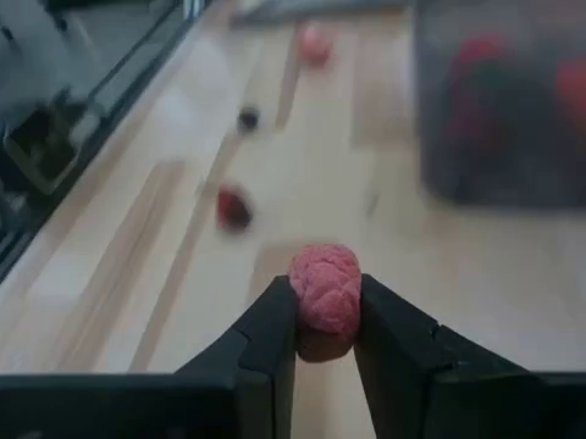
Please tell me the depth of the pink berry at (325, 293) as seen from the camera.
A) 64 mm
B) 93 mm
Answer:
B
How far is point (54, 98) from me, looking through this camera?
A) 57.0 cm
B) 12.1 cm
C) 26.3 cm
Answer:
C
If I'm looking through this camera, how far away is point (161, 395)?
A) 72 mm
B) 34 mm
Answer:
B
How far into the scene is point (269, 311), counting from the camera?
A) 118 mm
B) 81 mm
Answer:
B
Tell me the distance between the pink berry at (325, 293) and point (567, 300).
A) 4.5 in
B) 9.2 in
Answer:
A
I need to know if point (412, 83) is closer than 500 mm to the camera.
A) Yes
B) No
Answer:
A
